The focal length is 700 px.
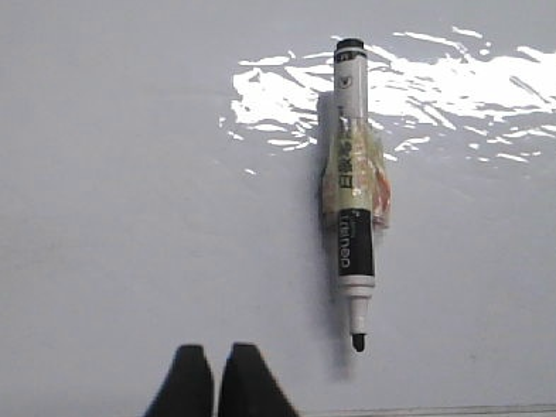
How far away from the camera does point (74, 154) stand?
31.6cm

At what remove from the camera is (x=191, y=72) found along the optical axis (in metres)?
0.337

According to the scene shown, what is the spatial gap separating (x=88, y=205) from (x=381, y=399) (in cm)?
15.1

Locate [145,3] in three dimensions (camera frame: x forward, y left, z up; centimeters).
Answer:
(34.6, 6.7, 10.3)

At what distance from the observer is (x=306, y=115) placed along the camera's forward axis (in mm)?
336

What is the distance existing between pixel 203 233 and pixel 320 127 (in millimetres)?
77

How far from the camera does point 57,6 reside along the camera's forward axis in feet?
1.116

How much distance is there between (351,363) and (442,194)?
0.090 m

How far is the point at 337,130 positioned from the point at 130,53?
0.110 metres

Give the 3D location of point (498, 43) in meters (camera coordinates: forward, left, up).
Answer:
(0.361, -0.110, 0.083)

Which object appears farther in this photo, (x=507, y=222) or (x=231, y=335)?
(x=507, y=222)

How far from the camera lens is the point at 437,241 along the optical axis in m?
0.323

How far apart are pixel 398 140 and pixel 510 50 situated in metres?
0.078

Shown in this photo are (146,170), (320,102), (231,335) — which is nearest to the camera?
(231,335)

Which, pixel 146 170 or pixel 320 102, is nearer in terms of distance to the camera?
pixel 146 170

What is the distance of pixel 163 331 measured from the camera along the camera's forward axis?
0.294 m

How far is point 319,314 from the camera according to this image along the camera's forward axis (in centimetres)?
30.5

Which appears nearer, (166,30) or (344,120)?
(344,120)

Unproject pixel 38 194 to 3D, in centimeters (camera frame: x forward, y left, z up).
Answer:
(30.8, 10.8, 0.6)

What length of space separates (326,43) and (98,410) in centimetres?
20.3

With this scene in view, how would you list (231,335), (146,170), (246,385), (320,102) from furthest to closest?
(320,102)
(146,170)
(231,335)
(246,385)

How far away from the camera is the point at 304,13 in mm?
355

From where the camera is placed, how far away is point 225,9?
350 mm
